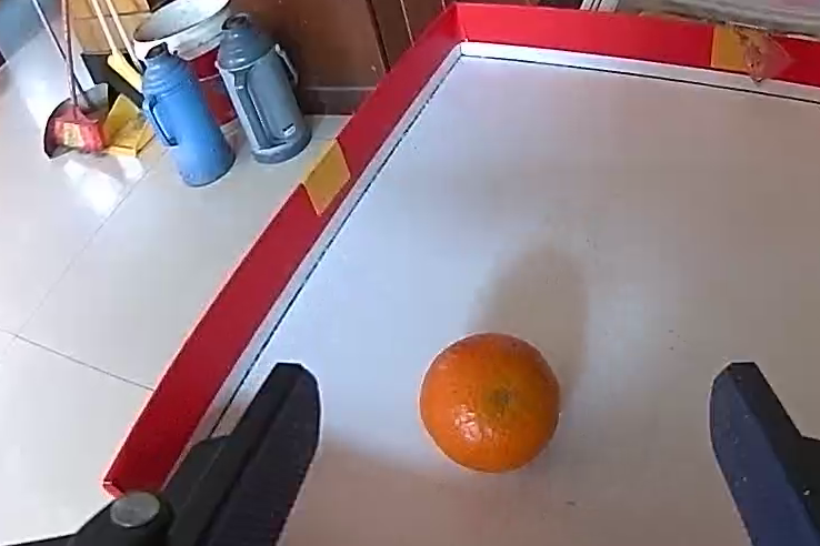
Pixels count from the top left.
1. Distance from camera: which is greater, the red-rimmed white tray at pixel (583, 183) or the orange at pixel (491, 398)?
The red-rimmed white tray
